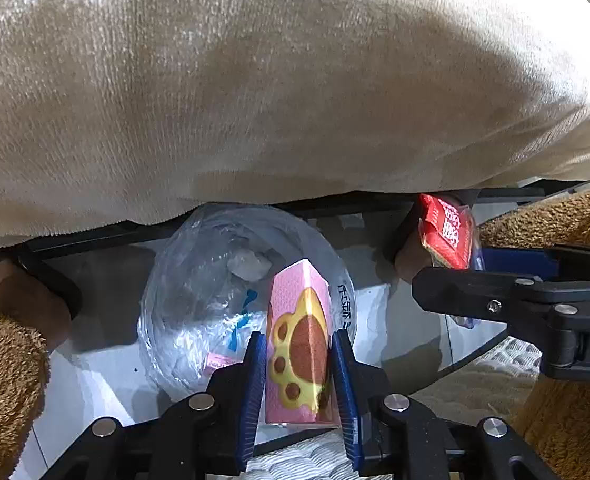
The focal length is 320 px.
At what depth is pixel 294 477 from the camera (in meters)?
0.280

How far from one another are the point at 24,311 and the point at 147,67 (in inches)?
12.10

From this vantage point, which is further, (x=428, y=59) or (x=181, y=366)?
(x=181, y=366)

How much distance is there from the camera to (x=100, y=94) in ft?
0.232

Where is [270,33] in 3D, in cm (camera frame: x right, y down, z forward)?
(-0.7, -5.6, 7.5)

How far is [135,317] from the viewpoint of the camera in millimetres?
419

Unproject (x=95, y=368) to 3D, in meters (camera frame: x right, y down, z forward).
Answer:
(-0.296, 0.182, 0.385)

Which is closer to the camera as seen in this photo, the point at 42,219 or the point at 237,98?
the point at 237,98

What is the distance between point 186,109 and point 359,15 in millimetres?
59

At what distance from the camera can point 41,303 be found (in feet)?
0.915

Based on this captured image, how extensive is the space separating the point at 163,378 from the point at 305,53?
31.3 cm

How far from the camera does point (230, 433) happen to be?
0.220 feet

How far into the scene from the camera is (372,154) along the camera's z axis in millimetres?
163

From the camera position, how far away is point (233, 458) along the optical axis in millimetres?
61

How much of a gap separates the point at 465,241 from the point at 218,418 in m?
0.116

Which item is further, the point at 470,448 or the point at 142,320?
the point at 142,320

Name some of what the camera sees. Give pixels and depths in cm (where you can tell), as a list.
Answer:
- big cream plush cushion (247, 69): 8.5 cm
- clear plastic bag (195, 290)
- pink carton (300, 348): 10.4 cm
- red packet (450, 232): 12.1 cm

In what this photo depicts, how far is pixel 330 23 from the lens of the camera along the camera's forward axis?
7.7 cm
